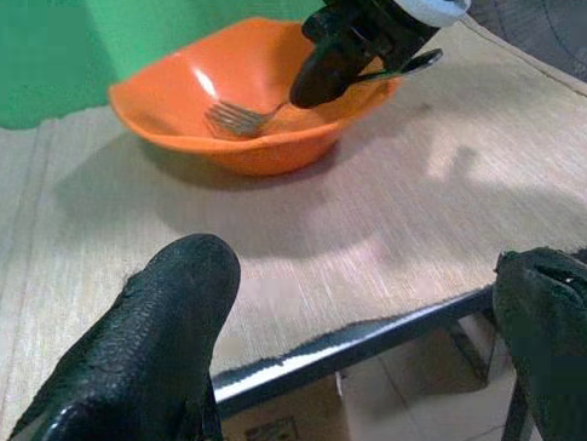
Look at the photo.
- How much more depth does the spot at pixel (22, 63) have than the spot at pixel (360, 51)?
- Approximately 158mm
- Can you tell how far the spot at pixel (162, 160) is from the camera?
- Approximately 366mm
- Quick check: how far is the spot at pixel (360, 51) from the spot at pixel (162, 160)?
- Approximately 176mm
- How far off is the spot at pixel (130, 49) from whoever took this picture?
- Approximately 431mm
